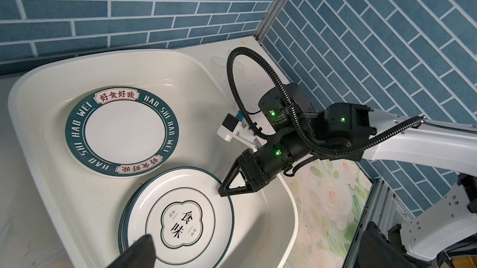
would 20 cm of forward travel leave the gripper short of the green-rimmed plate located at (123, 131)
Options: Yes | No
Yes

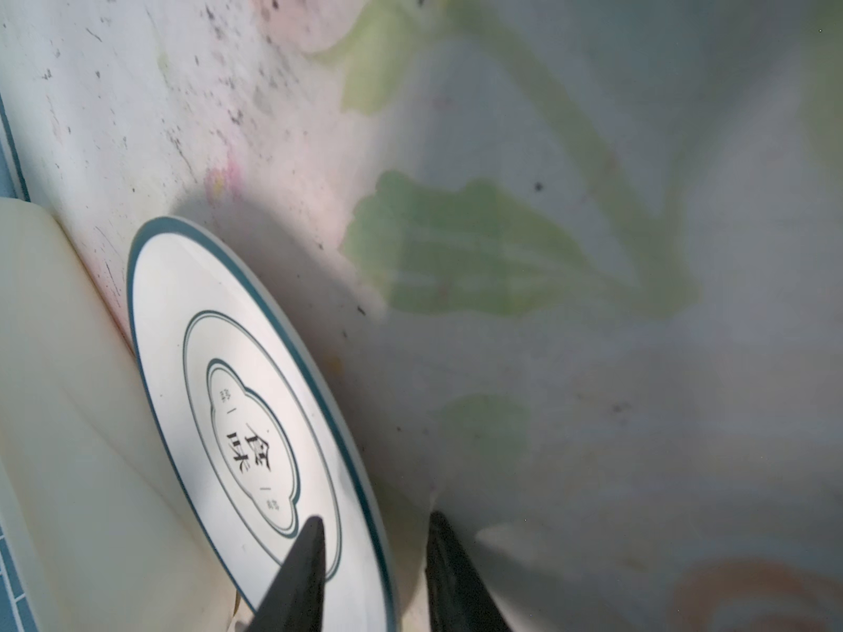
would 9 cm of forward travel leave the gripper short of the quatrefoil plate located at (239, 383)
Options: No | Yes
No

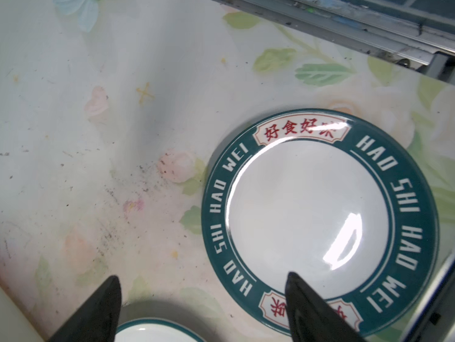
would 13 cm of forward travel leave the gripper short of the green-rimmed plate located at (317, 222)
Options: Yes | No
No

